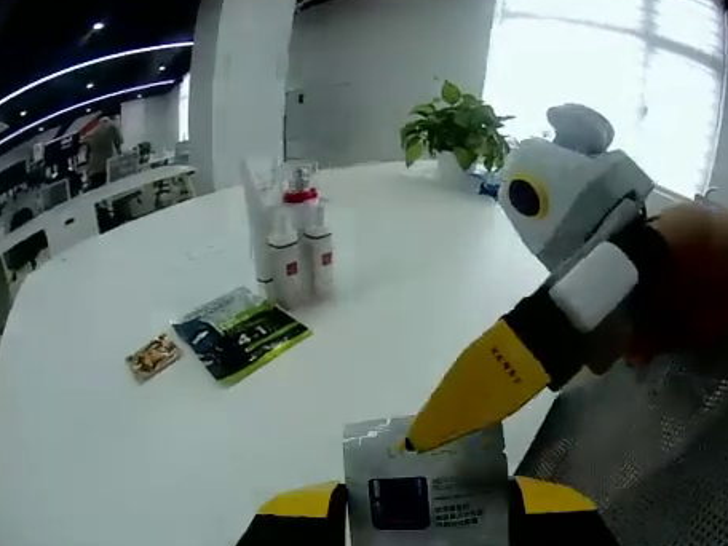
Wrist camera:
point 190,545 depth beyond point 511,412 ... 4.7 cm
camera range to point 406,50 ... 245.5 cm
point 462,479 depth value ... 9.5 cm
farther of point 312,170 and point 620,168 ... Point 312,170
3D distance between point 620,168 and point 462,479 ... 15.7 cm
point 406,50 to point 312,170 straight line ... 276.6 cm
point 404,332 range from camera ... 35.2 cm
